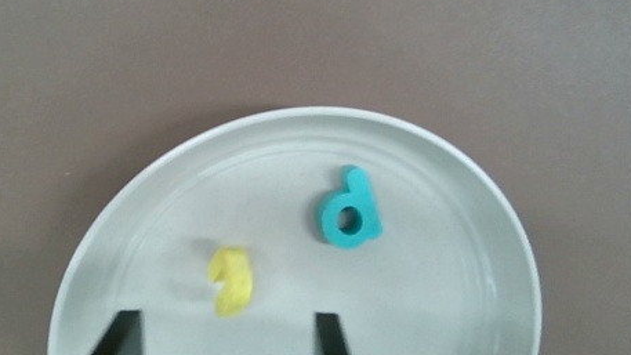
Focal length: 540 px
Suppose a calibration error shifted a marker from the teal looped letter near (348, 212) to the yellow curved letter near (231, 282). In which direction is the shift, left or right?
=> left
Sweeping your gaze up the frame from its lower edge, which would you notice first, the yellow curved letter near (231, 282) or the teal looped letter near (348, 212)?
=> the yellow curved letter
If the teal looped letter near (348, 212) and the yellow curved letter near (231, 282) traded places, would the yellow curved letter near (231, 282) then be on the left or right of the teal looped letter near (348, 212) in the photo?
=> right
